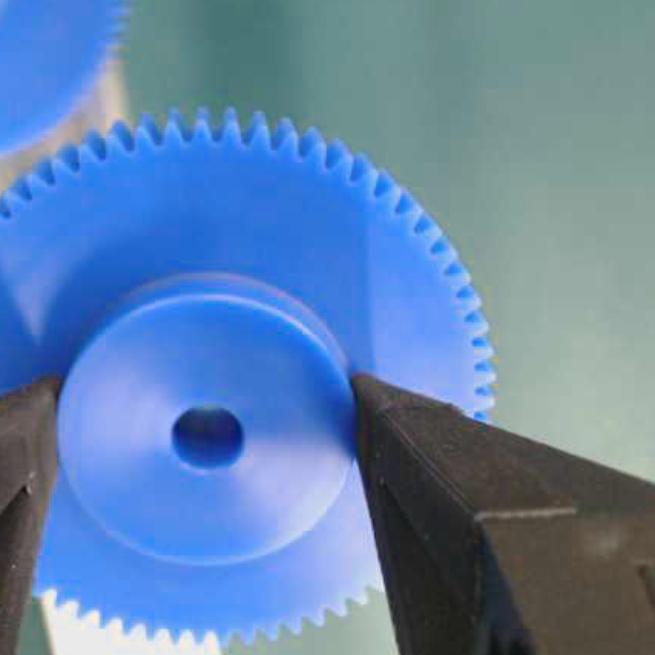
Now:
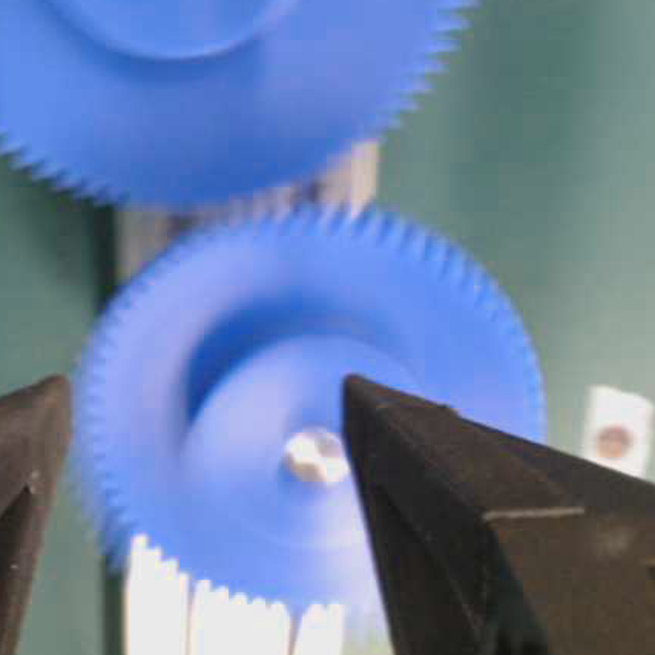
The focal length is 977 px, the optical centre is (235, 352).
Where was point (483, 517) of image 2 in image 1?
on the gripper
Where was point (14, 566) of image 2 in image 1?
on the gripper
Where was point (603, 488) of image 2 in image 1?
on the gripper
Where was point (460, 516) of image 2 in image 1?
on the gripper
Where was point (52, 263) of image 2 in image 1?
out of view
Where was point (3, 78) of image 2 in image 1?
out of view
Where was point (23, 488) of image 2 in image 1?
on the gripper
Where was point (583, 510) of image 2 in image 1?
on the gripper
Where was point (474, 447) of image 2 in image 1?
on the gripper
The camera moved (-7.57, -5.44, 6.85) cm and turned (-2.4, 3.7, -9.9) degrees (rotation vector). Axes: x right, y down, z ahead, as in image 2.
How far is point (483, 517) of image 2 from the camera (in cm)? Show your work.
Same point in image 1: it moves with the camera, so can't triangulate
Depth ≈ 9.6 cm
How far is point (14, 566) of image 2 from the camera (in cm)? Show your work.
Same point in image 1: it moves with the camera, so can't triangulate
Depth ≈ 13.8 cm
